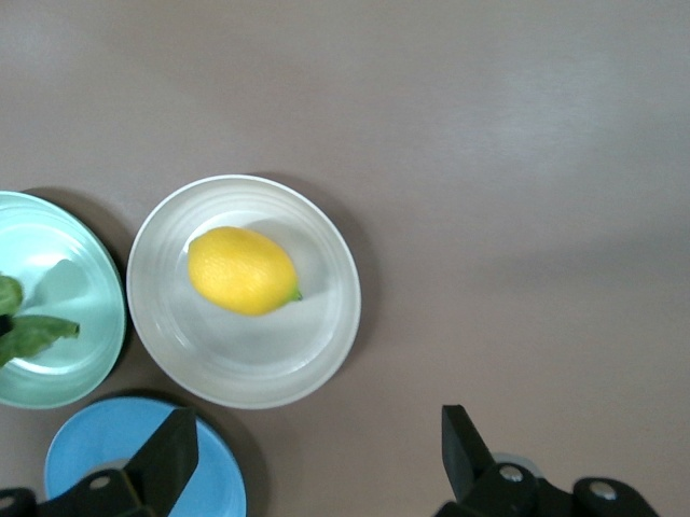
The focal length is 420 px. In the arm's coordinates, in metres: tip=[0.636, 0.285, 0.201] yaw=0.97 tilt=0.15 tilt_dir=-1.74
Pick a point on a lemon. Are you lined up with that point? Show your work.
Lemon: pixel (243, 271)
Going straight down, the gripper lands at: (361, 295)
Error right in the image ~ -0.082 m
Error up in the image ~ 0.028 m
Image right, in the arm's axes = (cos(yaw), sin(yaw)) = (cos(0.97), sin(0.97)) = (0.565, 0.825)
Image up, in the arm's axes = (-sin(yaw), cos(yaw)) = (-0.825, 0.565)
Move = error right * image right + error up * image up = -0.082 * (0.565, 0.825) + 0.028 * (-0.825, 0.565) = (-0.069, -0.052) m
Target = tip + move = (0.636, 0.285) + (-0.069, -0.052) = (0.567, 0.233) m
Distance to move = sqrt((-0.069)**2 + (-0.052)**2) = 0.086 m
Lined up (within 0.02 m)? 0.086 >= 0.02, so no
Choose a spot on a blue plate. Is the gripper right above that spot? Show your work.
Blue plate: pixel (104, 435)
Going straight down, the gripper lands at: (361, 295)
Error right in the image ~ -0.254 m
Error up in the image ~ -0.148 m
Image right, in the arm's axes = (cos(yaw), sin(yaw)) = (cos(0.97), sin(0.97)) = (0.565, 0.825)
Image up, in the arm's axes = (-sin(yaw), cos(yaw)) = (-0.825, 0.565)
Move = error right * image right + error up * image up = -0.254 * (0.565, 0.825) + (-0.148) * (-0.825, 0.565) = (-0.021, -0.293) m
Target = tip + move = (0.636, 0.285) + (-0.021, -0.293) = (0.615, -0.008) m
Distance to move = sqrt((-0.021)**2 + (-0.293)**2) = 0.294 m
Lined up (within 0.02 m)? 0.294 >= 0.02, so no
